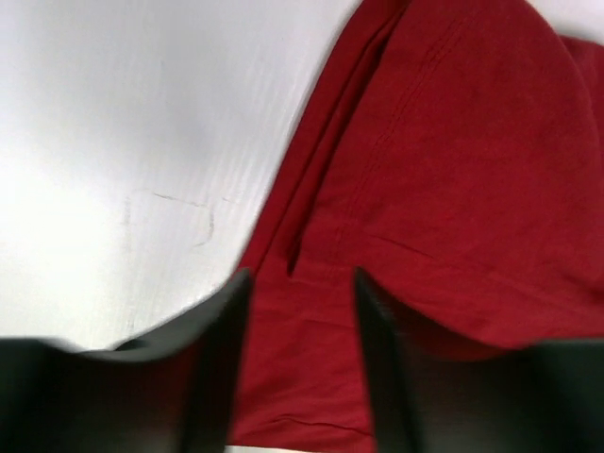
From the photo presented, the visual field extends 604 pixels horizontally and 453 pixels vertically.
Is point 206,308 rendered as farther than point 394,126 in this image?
No

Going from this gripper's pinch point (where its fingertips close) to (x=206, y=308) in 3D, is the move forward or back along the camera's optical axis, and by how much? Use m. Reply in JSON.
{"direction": "back", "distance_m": 0.049}

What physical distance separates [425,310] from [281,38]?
0.183 m

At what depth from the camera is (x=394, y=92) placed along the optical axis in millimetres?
165

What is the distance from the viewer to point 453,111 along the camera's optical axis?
0.173 meters

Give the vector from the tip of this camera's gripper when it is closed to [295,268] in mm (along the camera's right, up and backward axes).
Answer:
(-3, -6, -60)

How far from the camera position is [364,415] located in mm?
289

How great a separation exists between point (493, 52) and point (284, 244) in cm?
13.3

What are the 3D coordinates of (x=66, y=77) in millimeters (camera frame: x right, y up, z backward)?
(-98, 61, -153)

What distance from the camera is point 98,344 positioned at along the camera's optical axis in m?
0.224

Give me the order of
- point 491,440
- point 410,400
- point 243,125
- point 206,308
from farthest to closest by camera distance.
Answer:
point 243,125 > point 206,308 > point 410,400 > point 491,440

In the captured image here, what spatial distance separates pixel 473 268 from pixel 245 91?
168 millimetres

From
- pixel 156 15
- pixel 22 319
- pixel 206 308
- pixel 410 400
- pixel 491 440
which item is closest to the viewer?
pixel 491 440

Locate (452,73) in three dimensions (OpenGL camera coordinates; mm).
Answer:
(66, 68, -164)

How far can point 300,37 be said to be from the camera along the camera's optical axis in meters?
0.156

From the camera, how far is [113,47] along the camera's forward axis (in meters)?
0.150

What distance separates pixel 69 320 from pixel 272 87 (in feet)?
0.573

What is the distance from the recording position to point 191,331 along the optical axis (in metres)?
0.084

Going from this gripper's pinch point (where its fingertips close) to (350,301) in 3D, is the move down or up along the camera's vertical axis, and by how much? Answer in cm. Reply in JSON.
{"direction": "down", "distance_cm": 2.9}

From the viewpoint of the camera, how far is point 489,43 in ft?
0.520

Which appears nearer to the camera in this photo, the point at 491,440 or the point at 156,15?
the point at 491,440

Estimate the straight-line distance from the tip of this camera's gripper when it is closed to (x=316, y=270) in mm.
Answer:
65

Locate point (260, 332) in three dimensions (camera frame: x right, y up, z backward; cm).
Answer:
(-2.7, -6.6, -23.1)

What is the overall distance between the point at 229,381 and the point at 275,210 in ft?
0.340

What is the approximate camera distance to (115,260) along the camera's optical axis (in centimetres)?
19.7

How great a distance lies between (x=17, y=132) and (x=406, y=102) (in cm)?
17.2
